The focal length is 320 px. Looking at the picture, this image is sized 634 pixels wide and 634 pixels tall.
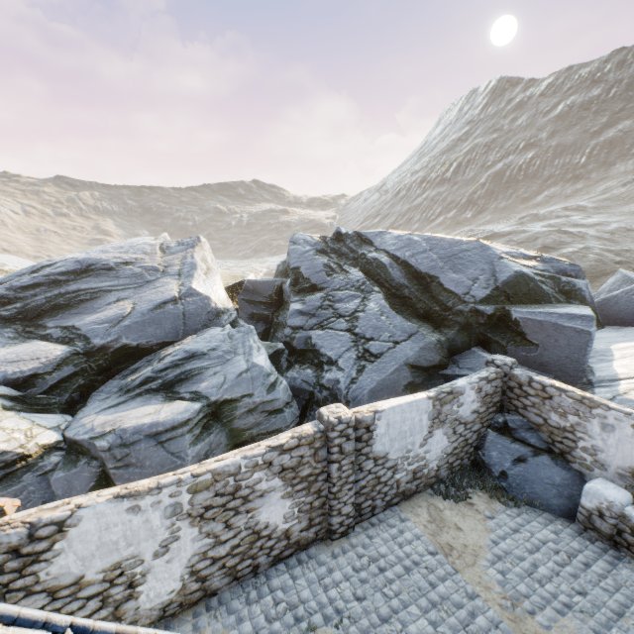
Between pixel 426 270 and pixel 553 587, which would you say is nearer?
pixel 553 587

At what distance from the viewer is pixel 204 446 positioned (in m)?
9.26

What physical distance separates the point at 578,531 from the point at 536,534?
3.43 ft

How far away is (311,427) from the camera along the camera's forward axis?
701 cm

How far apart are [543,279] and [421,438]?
9.76 metres

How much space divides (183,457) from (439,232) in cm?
6817

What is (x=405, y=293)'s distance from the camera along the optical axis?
1395 cm

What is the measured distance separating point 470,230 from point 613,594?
54224 mm

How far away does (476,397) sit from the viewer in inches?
364

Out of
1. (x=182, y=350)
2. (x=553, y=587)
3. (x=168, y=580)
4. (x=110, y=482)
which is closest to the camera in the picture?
(x=168, y=580)

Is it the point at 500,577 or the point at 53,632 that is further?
the point at 500,577

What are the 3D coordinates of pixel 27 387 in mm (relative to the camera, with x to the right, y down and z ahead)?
(-9798, 2395, 10719)

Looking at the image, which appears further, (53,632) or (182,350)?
(182,350)

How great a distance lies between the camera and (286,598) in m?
6.46

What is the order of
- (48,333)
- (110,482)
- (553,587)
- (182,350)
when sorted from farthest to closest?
(48,333)
(182,350)
(110,482)
(553,587)

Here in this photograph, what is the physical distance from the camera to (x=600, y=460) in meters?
7.93

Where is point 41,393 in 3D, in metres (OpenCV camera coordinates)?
(-9.56, 2.66, 10.98)

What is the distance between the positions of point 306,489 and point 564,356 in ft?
31.3

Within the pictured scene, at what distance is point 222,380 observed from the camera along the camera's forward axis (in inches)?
405

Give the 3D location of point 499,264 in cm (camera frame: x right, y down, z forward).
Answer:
(763, -217, 1323)

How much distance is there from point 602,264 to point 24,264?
4559 centimetres

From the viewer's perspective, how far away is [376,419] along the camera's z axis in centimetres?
758

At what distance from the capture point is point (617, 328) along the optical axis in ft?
46.5
